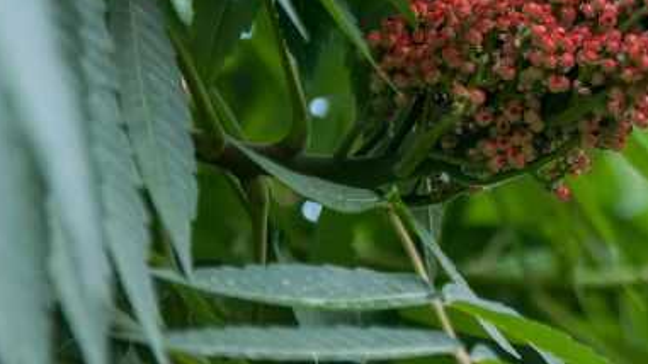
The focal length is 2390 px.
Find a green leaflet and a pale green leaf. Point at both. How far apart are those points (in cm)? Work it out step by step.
Green leaflet: pixel (113, 148), depth ≈ 55.4 cm
Pale green leaf: pixel (310, 342), depth ≈ 59.7 cm
Difference across the image ≈ 6.5 cm
Depth difference = 59.7 - 55.4 = 4.3 cm
Straight-line distance = √(difference across the image² + depth difference²) = √(6.5² + 4.3²) = 7.8 cm
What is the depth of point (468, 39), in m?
0.668
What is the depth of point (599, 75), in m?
0.650
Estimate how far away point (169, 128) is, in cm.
59.5
